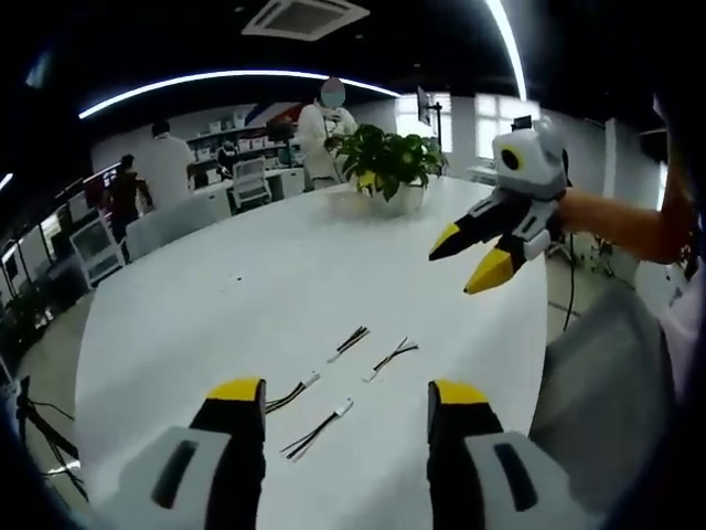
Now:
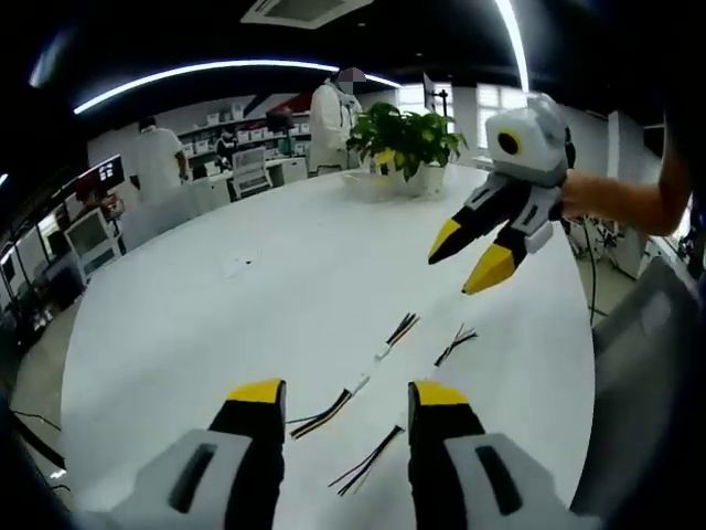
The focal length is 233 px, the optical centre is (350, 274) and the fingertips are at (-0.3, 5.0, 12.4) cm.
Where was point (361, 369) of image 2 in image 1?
[315, 369]
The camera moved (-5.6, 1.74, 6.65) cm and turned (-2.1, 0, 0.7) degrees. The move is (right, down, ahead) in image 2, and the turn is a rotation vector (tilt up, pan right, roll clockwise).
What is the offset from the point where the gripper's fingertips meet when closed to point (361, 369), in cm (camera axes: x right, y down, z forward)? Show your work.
In image 1: (315, 369)
Lens distortion: too large to triangulate
Depth by eye: about 22.6 cm
Right of the camera: about 1.1 cm
Down from the camera: about 9.8 cm
From the fingertips = (right, down, depth) - fingertips = (1.1, 9.8, 22.6) - (-0.3, 5.0, 12.4) = (1.4, 4.8, 10.2) cm
Between the fingers? no
